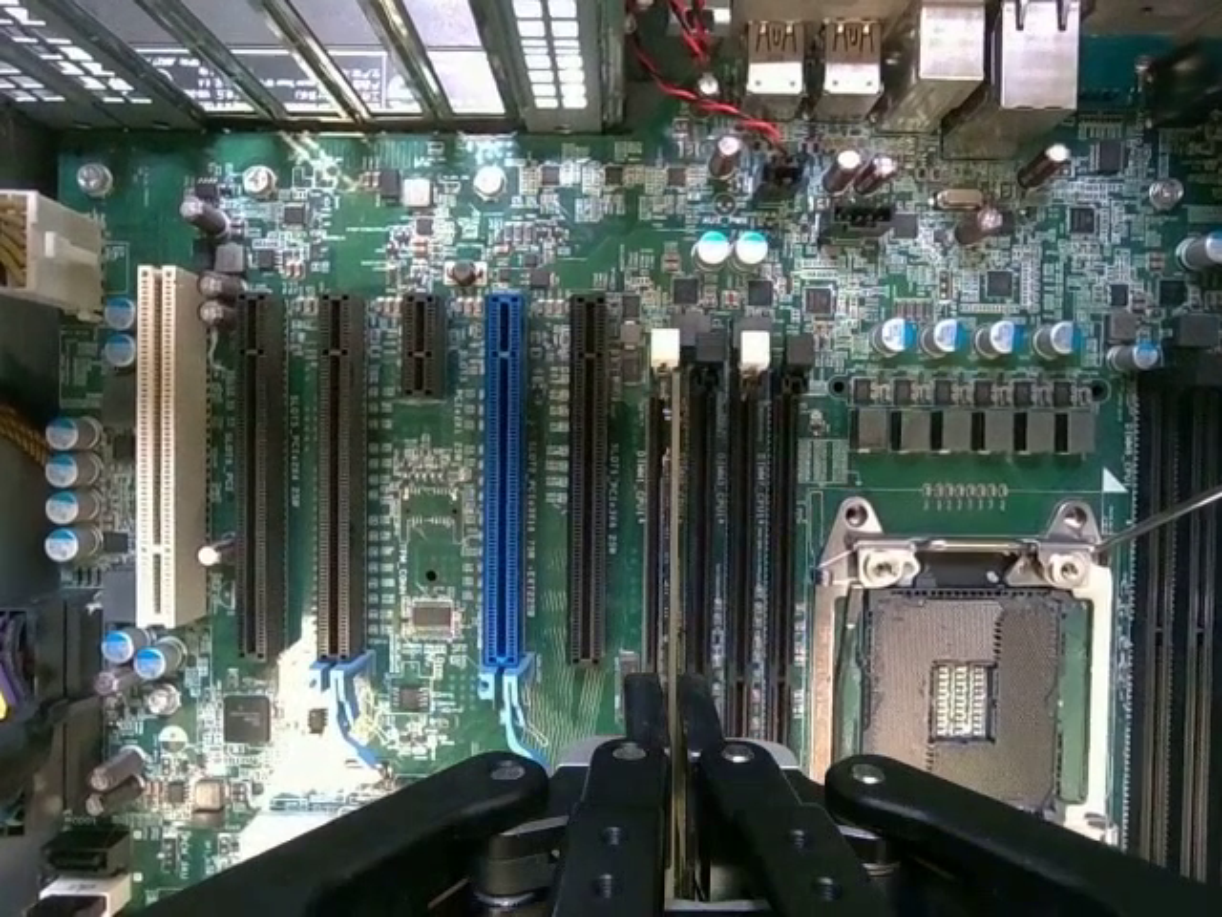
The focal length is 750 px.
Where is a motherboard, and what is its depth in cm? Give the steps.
Pixel: (489, 428)
Edge pixels: (91, 519), (1137, 479)
Size in the image = √((1137 − 91)² + (519 − 479)²) = 1047 px
True size ≈ 26.7 cm
Depth = focal length × true size ÷ size in the image = 750 × 26.7 ÷ 1047 = 19.1 cm
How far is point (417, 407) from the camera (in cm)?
19.1
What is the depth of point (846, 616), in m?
0.190
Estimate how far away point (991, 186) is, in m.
0.189
